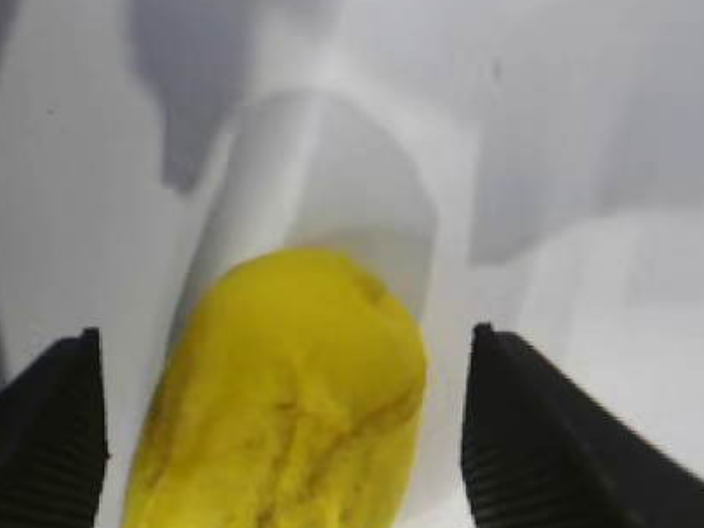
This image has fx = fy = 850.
[INFO] the lemon at column 280, row 447 camera range (cm): 12.5
[INFO] the surface at column 265, row 511 camera range (cm): 12.6
[INFO] the surface at column 383, row 283 camera range (cm): 15.9
[INFO] the surface at column 517, row 445 camera range (cm): 10.2
[INFO] the surface at column 172, row 209 camera range (cm): 16.4
